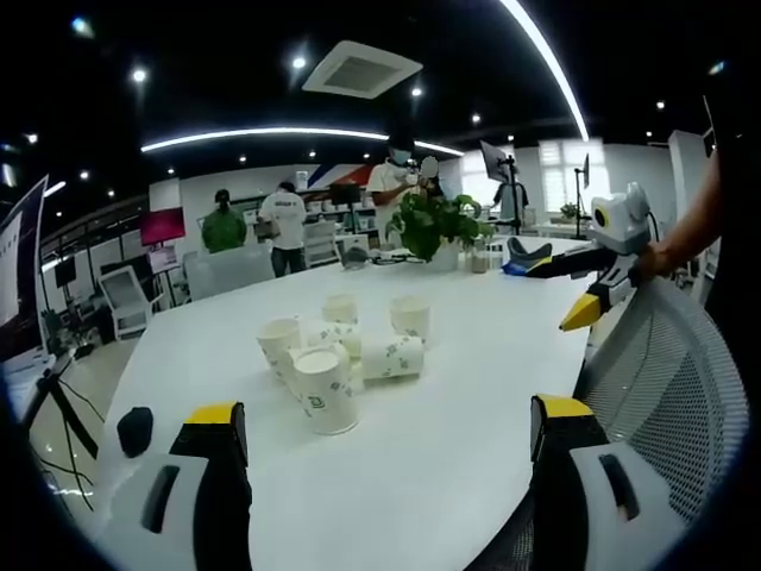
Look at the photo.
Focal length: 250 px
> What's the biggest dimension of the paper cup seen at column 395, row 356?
0.3 ft.
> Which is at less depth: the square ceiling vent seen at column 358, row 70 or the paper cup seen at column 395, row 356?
Closer: the paper cup
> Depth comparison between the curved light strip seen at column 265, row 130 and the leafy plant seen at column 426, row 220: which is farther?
The curved light strip is more distant.
